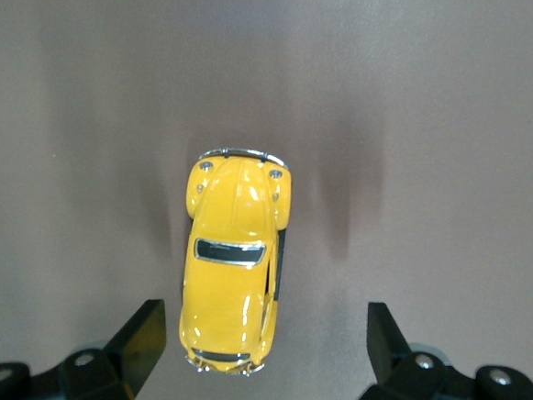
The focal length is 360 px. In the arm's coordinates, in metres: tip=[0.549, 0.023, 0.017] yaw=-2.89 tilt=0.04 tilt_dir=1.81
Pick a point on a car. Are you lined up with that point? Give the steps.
Car: at (234, 271)
Where the gripper would land: (269, 310)
Offset right in the image ≈ -0.013 m
Offset up in the image ≈ 0.026 m
Image right, in the arm's axes = (cos(yaw), sin(yaw)) = (cos(-2.89), sin(-2.89)) = (-0.969, -0.249)
Image up, in the arm's axes = (-sin(yaw), cos(yaw)) = (0.249, -0.969)
Move = offset right × image right + offset up × image up = -0.013 × (-0.969, -0.249) + 0.026 × (0.249, -0.969) = (0.019, -0.022) m
New position = tip + move = (0.549, 0.023) + (0.019, -0.022) = (0.568, 0.001) m
Distance to move = √(0.019² + (-0.022)²) = 0.029 m
Lined up (within 0.02 m)? 0.029 ≥ 0.02, so no
